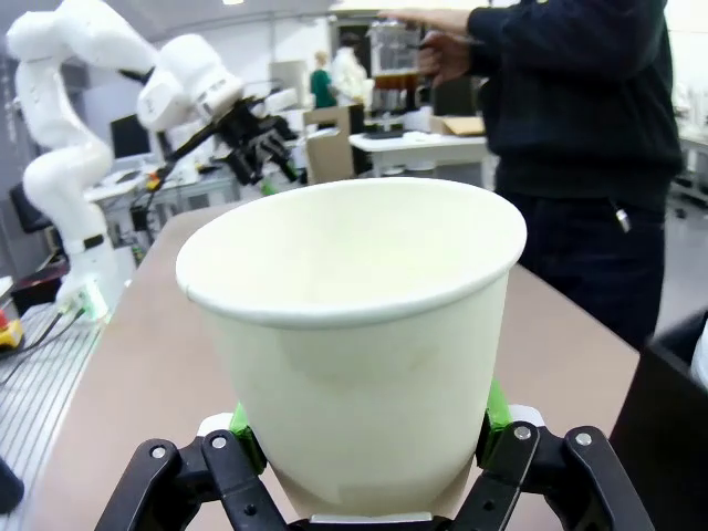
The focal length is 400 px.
Compute the depth of the point at (353,65) in camera coordinates.
(A) 407.3cm
(B) 590.8cm
A

Compute the depth of the point at (516,330) in camera coordinates.
(A) 41.4cm
(B) 65.1cm
A

Compute the depth of the point at (559,220) in camera coordinates.
(A) 50.0cm
(B) 89.3cm
A

Compute the depth of the point at (298,38) in camera coordinates.
(A) 377.2cm
(B) 575.7cm
B

Compute the depth of the point at (200,476) in camera coordinates.
(A) 2.0cm
(B) 8.9cm
(C) 0.9cm
(D) 4.2cm
B

Compute the depth of the point at (347,451) in camera coordinates.
(A) 3.8cm
(B) 1.7cm
(C) 8.2cm
C

Give the depth of the point at (136,276) relative to the camera.
(A) 317.9cm
(B) 145.3cm
(C) 66.4cm
C

